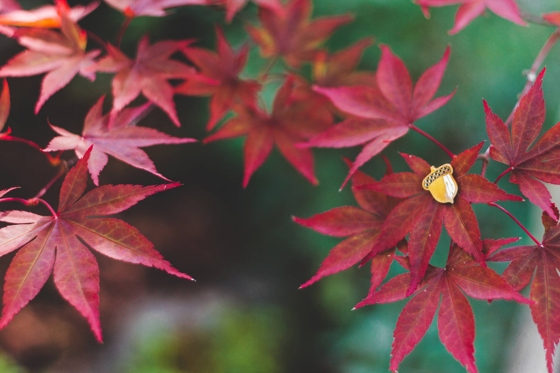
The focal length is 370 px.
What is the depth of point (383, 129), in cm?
21.0
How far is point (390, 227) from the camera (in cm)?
18.1
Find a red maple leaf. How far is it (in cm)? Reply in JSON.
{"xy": [435, 212], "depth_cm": 17.7}
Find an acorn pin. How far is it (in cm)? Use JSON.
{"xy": [441, 183], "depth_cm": 17.5}
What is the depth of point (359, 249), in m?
0.20
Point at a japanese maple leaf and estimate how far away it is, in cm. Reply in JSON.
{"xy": [450, 304], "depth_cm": 17.6}
